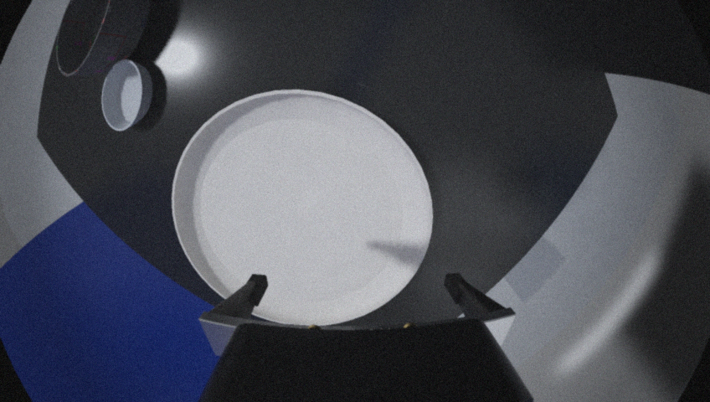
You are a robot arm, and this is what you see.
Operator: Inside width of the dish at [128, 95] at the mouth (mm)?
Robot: 67
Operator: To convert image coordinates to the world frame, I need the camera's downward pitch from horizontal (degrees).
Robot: 65
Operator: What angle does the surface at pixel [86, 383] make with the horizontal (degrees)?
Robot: 90
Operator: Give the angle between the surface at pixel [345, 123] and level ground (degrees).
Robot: 21
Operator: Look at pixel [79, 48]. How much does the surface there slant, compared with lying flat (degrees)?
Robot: 89
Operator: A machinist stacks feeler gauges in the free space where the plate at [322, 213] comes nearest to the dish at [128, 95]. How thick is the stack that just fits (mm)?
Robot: 70
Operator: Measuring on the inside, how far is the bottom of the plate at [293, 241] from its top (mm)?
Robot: 19
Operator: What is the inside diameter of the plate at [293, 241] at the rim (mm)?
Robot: 245
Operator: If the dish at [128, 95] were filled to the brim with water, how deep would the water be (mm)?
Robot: 19
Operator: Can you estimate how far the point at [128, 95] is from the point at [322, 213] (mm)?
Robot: 246
